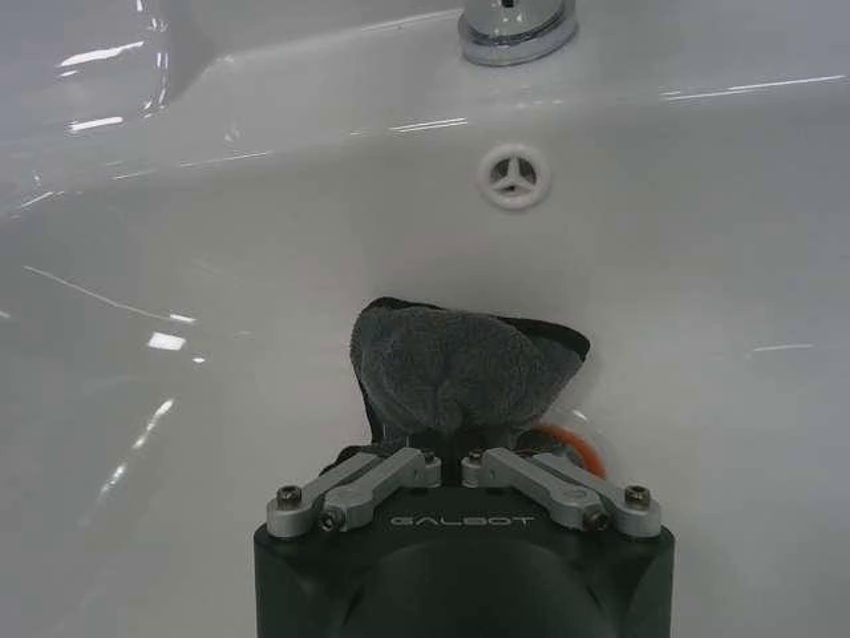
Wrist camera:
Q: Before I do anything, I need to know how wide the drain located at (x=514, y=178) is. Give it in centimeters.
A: roughly 2.8 centimeters
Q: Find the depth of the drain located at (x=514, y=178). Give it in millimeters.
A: 205 millimeters from the camera.
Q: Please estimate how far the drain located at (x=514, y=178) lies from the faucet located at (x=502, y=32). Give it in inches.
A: Around 2.2 inches.
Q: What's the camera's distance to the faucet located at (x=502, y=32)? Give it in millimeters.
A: Depth: 199 millimeters.
